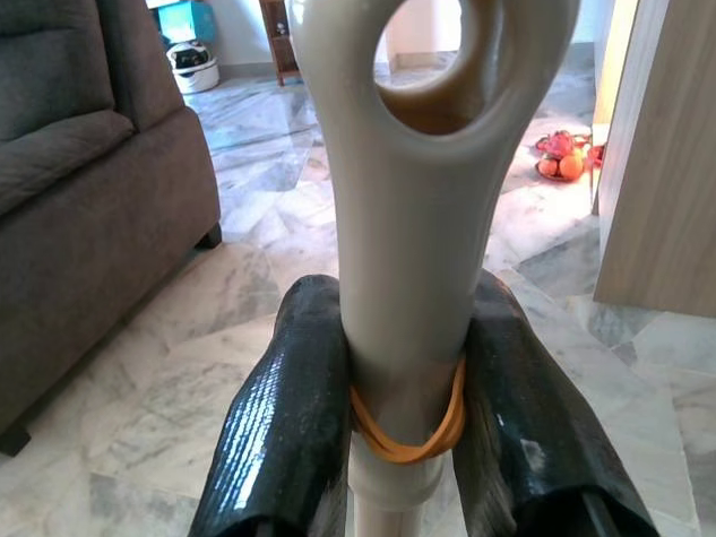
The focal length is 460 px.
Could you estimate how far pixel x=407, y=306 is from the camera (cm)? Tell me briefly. The camera is separated from pixel x=407, y=306 by 6.5cm.
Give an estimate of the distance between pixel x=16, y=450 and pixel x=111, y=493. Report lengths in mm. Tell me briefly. In the real scene, pixel x=16, y=450 and pixel x=111, y=493 are separated by 290mm, point to point.
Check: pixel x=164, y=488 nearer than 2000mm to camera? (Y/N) Y
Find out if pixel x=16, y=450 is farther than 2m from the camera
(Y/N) N
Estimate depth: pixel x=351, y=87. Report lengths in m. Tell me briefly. Seen from the camera, pixel x=351, y=87 lies at a depth of 0.081m.
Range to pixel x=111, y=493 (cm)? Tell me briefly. The camera is separated from pixel x=111, y=493 by 93.8cm.
